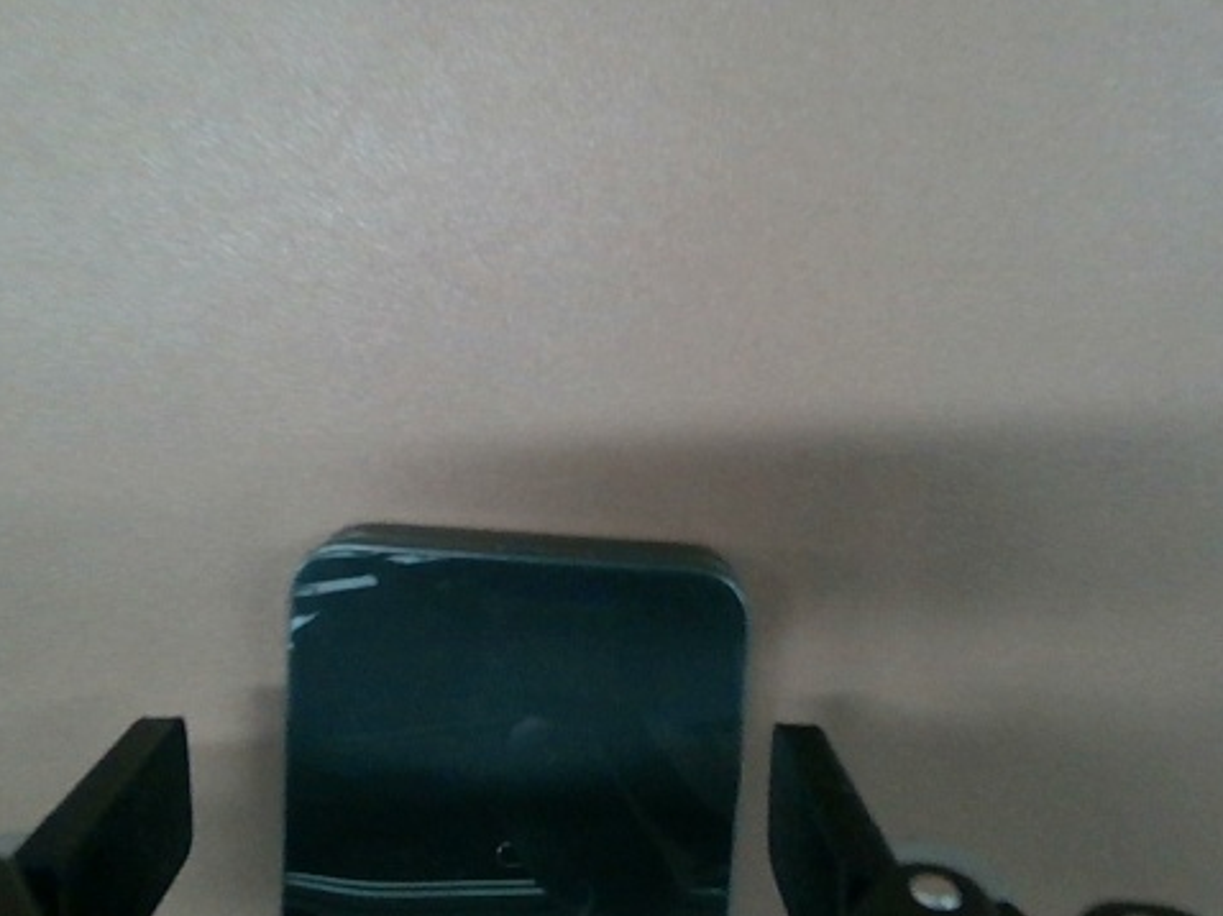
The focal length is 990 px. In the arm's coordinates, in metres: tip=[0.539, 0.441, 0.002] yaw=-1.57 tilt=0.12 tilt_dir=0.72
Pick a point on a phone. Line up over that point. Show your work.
Phone: pixel (515, 756)
Where the gripper would land: (488, 748)
Gap right in the picture ≈ 0.005 m
Gap up in the picture ≈ 0.001 m
Picture right, in the arm's axes = (cos(yaw), sin(yaw)) = (cos(-1.57), sin(-1.57)) = (0.001, -1.000)
Picture up, in the arm's axes = (-sin(yaw), cos(yaw)) = (1.000, 0.001)
Move = gap right * picture right + gap up * picture up = 0.005 * (0.001, -1.000) + 0.001 * (1.000, 0.001) = (0.001, -0.005) m
Goal = tip + move = (0.539, 0.441) + (0.001, -0.005) = (0.540, 0.436) m
Distance to move = sqrt(0.001^2 + (-0.005)^2) = 0.005 m
Already lined up (within 0.02 m)? 0.005 < 0.02, so yes
